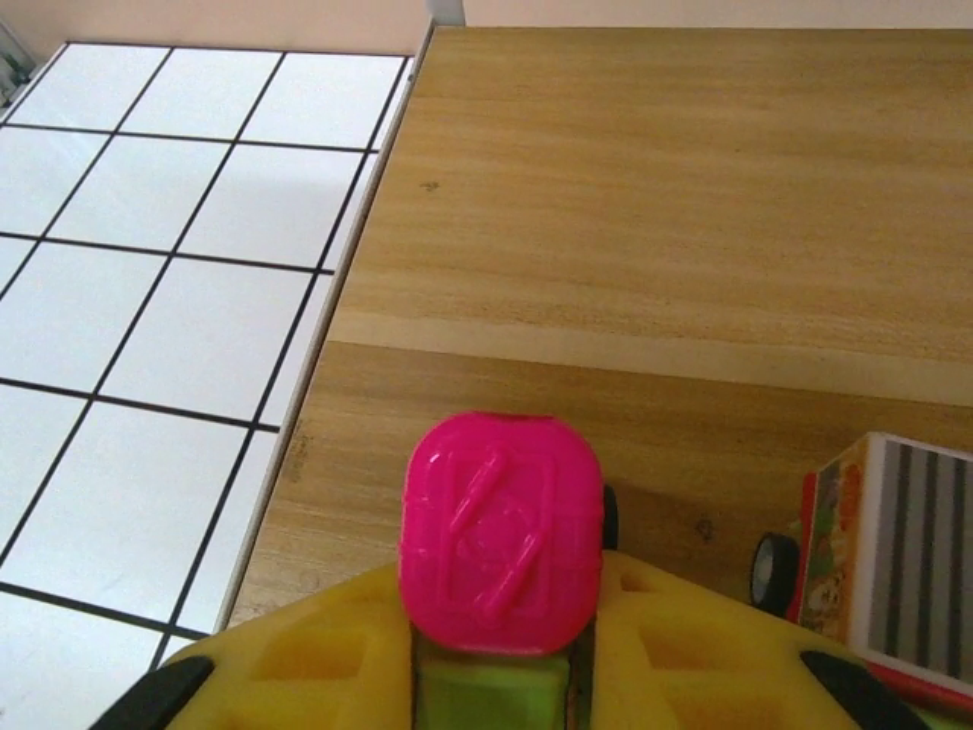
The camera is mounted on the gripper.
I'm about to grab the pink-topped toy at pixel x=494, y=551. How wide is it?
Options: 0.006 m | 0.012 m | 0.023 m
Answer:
0.023 m
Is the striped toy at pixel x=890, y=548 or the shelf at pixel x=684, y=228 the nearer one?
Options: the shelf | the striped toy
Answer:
the striped toy
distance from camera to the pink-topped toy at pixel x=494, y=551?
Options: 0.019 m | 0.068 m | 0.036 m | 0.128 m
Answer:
0.068 m
